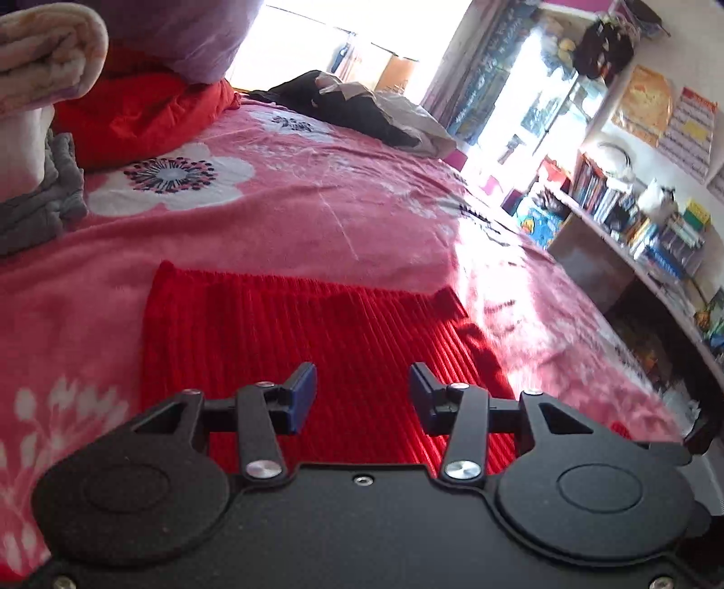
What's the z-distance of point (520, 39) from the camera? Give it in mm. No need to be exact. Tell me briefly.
From where the picture was taken, point (520, 39) is about 1533 mm away.

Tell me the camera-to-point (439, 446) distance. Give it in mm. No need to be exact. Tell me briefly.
Looking through the camera, point (439, 446) is about 204 mm away.

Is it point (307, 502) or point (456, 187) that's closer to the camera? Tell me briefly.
Of the two, point (307, 502) and point (456, 187), the one nearest the camera is point (307, 502).

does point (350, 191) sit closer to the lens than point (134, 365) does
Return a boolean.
false

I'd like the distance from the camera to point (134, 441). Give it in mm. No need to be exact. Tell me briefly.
The depth of point (134, 441) is 59 mm.

